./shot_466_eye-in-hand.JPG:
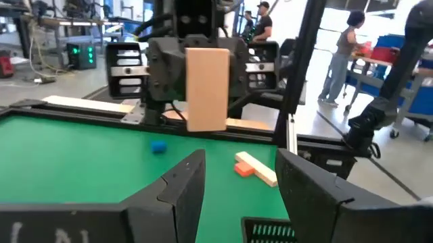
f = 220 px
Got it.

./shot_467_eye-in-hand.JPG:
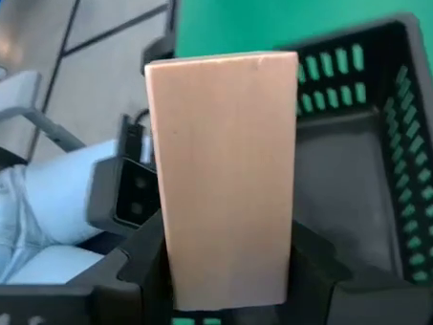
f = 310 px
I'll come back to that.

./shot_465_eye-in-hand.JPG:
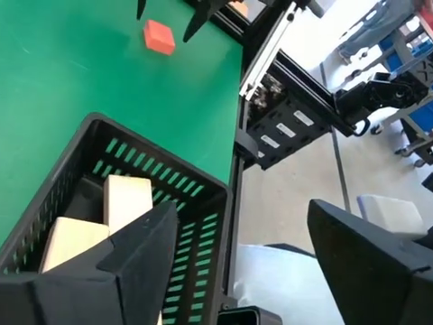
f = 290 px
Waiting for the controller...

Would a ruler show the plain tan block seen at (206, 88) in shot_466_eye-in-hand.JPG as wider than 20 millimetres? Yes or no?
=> Yes
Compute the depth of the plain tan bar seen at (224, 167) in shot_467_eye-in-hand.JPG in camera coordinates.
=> Around 67 millimetres
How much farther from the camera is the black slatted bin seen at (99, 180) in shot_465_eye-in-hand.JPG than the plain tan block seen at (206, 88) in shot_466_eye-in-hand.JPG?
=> 46 millimetres
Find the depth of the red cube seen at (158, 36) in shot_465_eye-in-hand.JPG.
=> Around 323 millimetres
